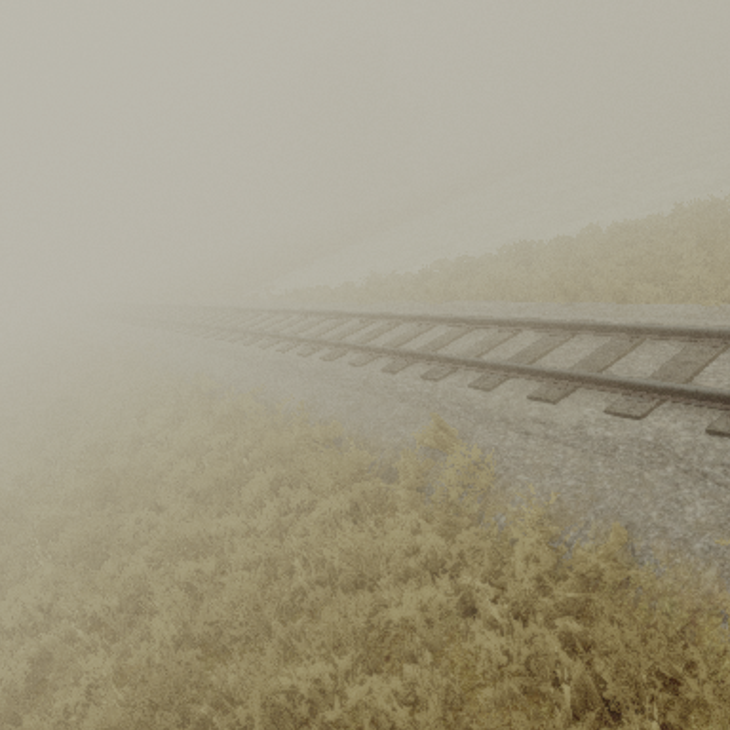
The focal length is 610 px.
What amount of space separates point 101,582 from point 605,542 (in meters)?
5.77

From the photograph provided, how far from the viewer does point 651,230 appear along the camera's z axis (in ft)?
52.1

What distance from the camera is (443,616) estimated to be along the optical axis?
5.60 m

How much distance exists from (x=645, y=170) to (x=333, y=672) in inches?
1317

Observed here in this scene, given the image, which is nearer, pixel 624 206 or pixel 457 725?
pixel 457 725

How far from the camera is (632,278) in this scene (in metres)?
12.0

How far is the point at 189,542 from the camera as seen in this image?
28.0ft

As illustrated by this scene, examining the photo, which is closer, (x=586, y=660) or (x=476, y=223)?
(x=586, y=660)

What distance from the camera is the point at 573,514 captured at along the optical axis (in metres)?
5.92

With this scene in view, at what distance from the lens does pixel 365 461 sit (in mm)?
8824

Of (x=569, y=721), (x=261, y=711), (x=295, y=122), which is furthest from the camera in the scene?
(x=295, y=122)

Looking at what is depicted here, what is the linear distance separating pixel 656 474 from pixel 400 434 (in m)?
3.76

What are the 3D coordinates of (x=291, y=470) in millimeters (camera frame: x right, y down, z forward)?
(-1079, 1559, 9349)

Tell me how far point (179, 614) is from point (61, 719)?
129 cm

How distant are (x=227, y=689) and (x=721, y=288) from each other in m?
9.79

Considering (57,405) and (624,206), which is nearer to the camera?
(57,405)

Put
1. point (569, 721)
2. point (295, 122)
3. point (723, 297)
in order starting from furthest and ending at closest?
point (295, 122), point (723, 297), point (569, 721)

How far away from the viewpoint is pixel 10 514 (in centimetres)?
1190

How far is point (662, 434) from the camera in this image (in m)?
6.25

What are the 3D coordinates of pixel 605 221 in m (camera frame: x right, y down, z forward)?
(8.88, -5.32, 21.64)
